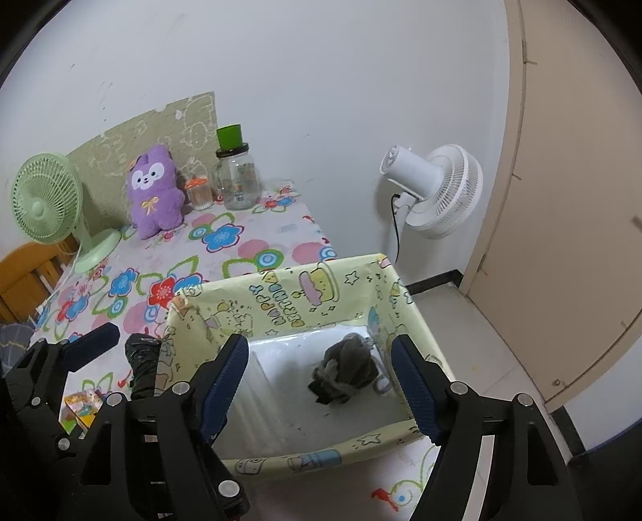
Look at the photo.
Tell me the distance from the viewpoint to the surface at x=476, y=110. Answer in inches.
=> The camera sees the surface at x=476, y=110 at a depth of 24.6 in.
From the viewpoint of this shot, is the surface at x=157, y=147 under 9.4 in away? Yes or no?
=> No
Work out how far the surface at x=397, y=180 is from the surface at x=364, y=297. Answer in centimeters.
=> Taking depth into account, the surface at x=397, y=180 and the surface at x=364, y=297 are 46.0 cm apart.
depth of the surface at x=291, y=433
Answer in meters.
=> Measured from the camera, the surface at x=291, y=433 is 0.189 m away.
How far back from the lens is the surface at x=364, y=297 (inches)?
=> The surface at x=364, y=297 sits 9.7 in from the camera.
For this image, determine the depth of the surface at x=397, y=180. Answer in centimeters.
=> The camera sees the surface at x=397, y=180 at a depth of 58.5 cm.
